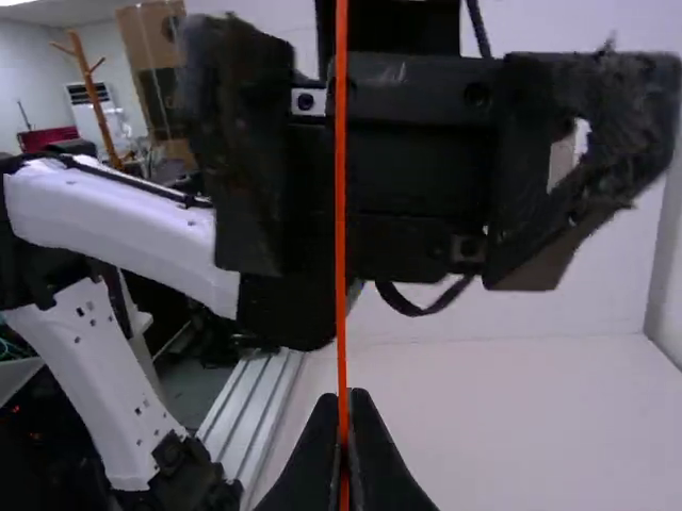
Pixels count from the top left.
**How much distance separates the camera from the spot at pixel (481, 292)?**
31.7 in

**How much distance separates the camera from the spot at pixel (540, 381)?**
28.1 in

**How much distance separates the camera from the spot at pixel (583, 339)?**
31.6 in

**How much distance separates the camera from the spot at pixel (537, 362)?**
29.8 in

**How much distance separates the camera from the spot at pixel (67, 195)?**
10.4 in

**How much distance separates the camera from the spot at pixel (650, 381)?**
26.8 in

